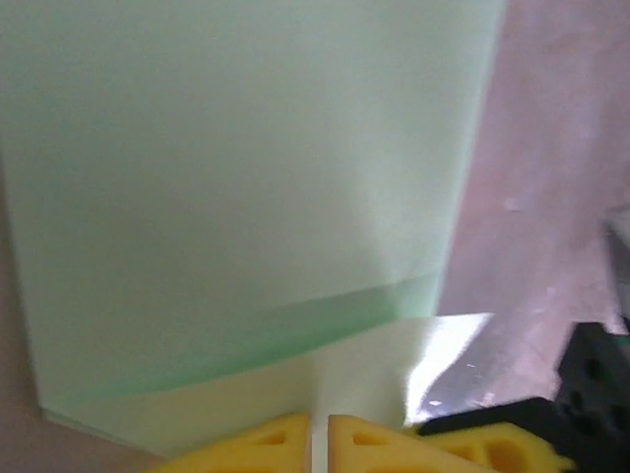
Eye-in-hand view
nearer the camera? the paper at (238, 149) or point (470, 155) The paper at (238, 149)
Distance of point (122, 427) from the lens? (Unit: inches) 2.9 in
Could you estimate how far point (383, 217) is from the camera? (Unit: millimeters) 103 mm
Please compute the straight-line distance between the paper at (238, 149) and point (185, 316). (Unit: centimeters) 2.7 cm
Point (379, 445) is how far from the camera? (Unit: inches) 2.9 in
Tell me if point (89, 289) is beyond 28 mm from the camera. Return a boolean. True
